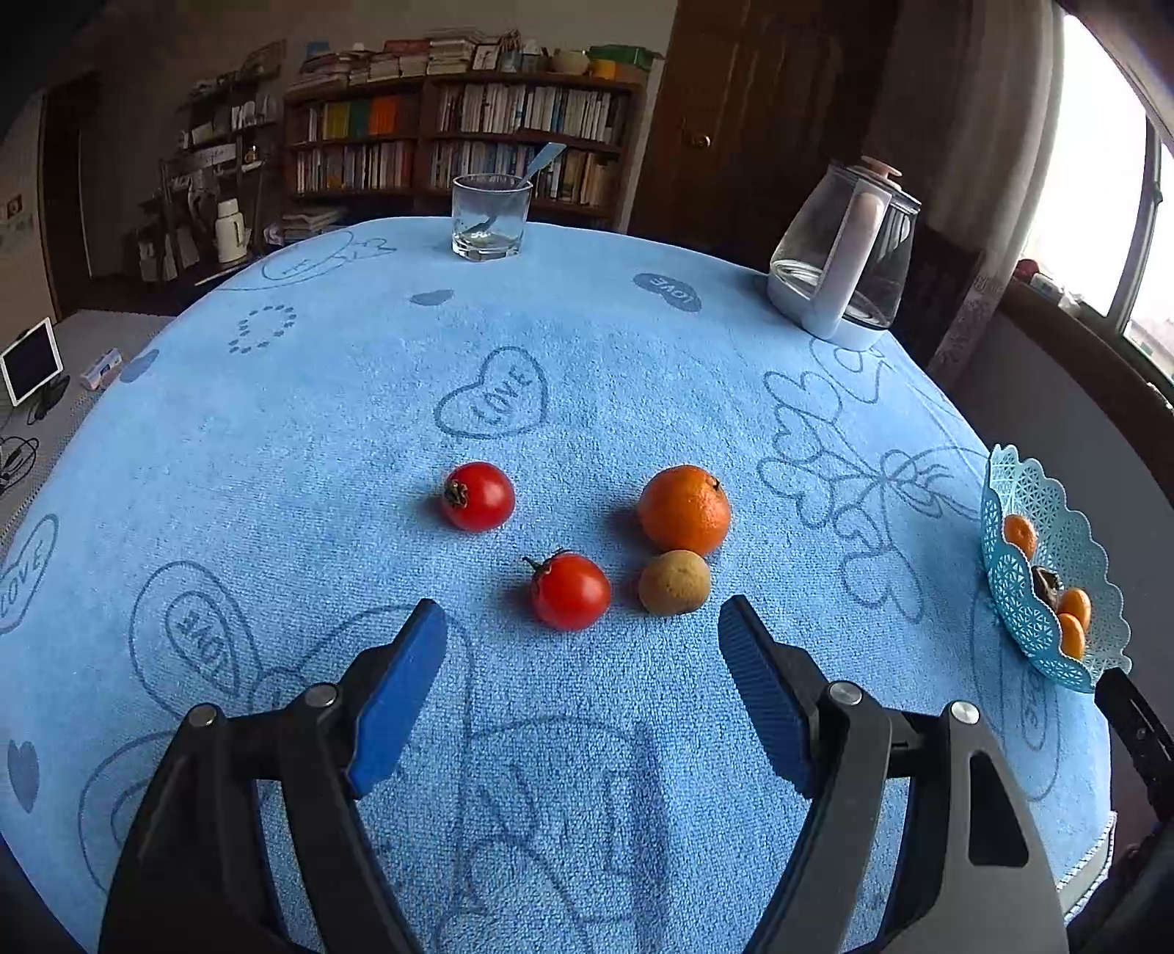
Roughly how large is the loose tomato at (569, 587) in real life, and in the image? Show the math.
Physical size: about 2.9 cm
Opposite edges: (563, 550), (577, 631)
Apparent size = sqrt((577 - 563)^2 + (631 - 550)^2) = 82 px
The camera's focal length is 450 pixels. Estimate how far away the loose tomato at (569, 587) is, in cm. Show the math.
Depth = focal length * physical size / apparent size = 450 * 2.9 / 82 = 15.9 cm
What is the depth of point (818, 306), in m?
0.346
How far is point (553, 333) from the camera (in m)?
0.289
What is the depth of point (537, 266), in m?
0.370
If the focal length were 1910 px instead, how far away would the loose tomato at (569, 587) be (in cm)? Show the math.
Depth = focal length * physical size / apparent size = 1910 * 2.9 / 82 = 67.5 cm
